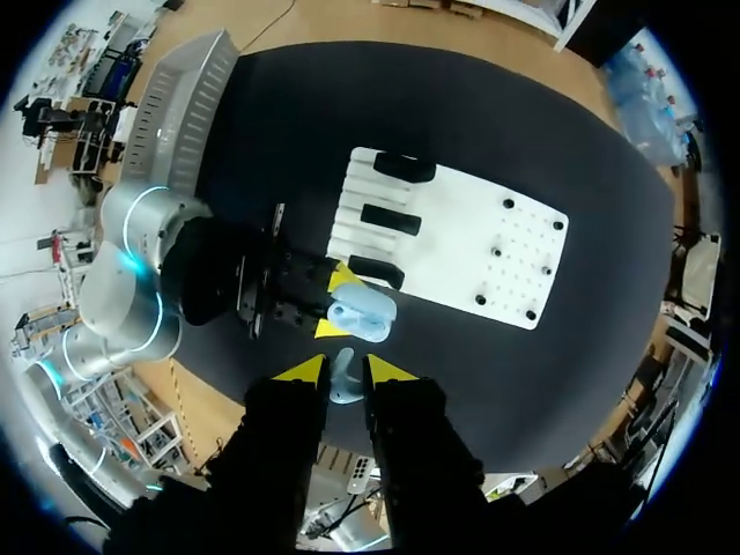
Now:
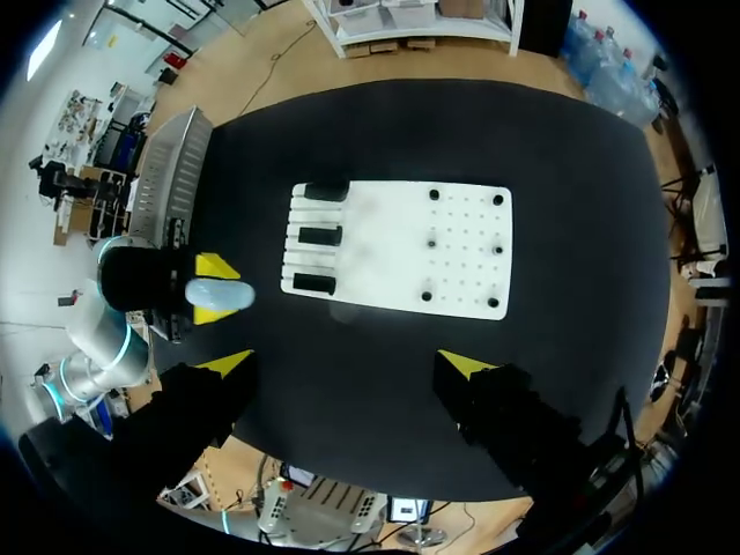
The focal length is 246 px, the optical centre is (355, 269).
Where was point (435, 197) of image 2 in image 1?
[508, 206]
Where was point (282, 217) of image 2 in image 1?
[335, 183]
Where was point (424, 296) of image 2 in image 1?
[478, 299]
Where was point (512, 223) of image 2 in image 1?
[563, 249]
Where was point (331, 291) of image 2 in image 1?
[397, 282]
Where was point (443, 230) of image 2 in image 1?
[507, 240]
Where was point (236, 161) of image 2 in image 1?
[271, 100]
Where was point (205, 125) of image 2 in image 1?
[230, 52]
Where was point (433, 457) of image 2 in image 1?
hidden
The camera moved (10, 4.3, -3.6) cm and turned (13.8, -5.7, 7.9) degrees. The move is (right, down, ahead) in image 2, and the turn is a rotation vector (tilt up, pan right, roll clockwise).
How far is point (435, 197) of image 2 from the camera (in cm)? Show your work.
Same point in image 1: (508, 206)
Lens distortion: too large to triangulate
Depth by eye ≈ 26.8 cm
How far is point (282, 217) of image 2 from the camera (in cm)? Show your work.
Same point in image 1: (335, 183)
Lens distortion: small
Corrected for the turn = (335, 183) rotated by (-13.8, 5.7, -7.9) degrees = (353, 247)
Disparity in x = 353 − 282 = 71 px
Pixels from centre = 353 − 355 = -2 px
Depth = (focal length × move right − pixels from centre × move ahead) ÷ disparity = (246 × 10 − (-2) × (-3.6)) ÷ 71 = (2460 − 7.2) ÷ 71 = 2452.8 ÷ 71 = 34.5 cm
